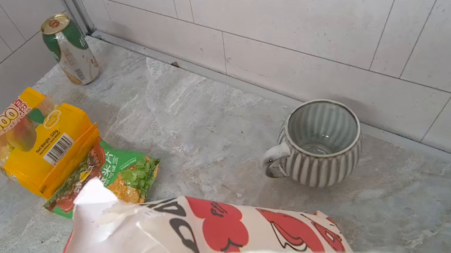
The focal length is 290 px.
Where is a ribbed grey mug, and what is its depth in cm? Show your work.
Location: (304, 154)
Opposite edges: (304, 184), (325, 99)
Apparent span = √((325 − 304)² + (184 − 99)²) = 88 px
True span ≈ 10.8 cm
Depth = focal length × true span ÷ apparent span = 290 × 10.8 ÷ 88 = 35.6 cm
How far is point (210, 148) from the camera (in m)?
0.47
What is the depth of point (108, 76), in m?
0.60
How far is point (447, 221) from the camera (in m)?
0.35
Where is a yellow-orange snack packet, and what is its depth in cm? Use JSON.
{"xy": [36, 141], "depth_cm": 44.3}
